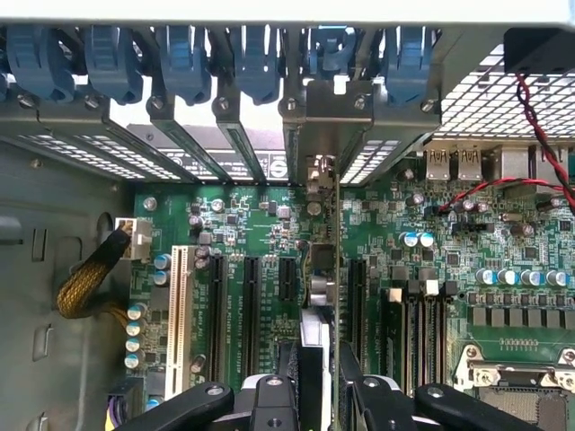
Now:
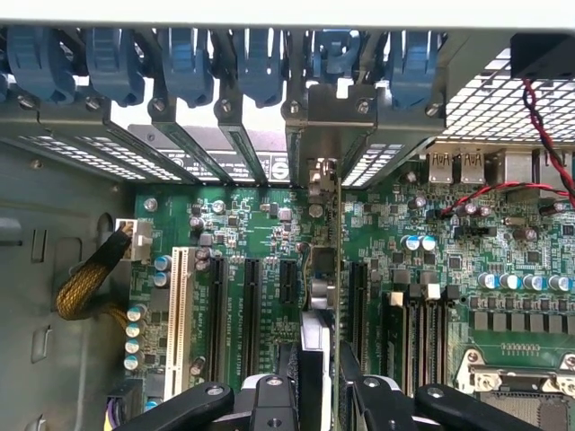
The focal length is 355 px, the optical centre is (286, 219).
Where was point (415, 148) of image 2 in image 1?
[412, 144]
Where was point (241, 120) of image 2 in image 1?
[239, 118]
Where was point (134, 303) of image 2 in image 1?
[134, 302]
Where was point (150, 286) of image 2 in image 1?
[150, 285]
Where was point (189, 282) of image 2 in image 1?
[188, 280]
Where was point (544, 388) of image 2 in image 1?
[543, 383]
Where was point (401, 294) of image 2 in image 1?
[399, 290]
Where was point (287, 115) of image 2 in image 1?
[285, 112]
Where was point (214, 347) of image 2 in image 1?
[214, 345]
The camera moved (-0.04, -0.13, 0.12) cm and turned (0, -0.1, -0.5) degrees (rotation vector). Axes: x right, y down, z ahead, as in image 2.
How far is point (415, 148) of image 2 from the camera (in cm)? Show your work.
Match in image 1: (412, 144)
Lens distortion: small
Without the rotation = (412, 144) rotated by (0, 0.1, 0.5) degrees = (413, 145)
Shift in y = 145 - 148 = -3 px, too small to triangulate
Depth ≈ 12.6 cm
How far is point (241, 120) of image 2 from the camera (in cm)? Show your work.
Match in image 1: (239, 118)
Lens distortion: small
Without the rotation = (239, 118) rotated by (0, 0.1, 0.5) degrees = (241, 118)
Shift in y = 118 - 120 = -2 px, too small to triangulate
Depth ≈ 10.8 cm
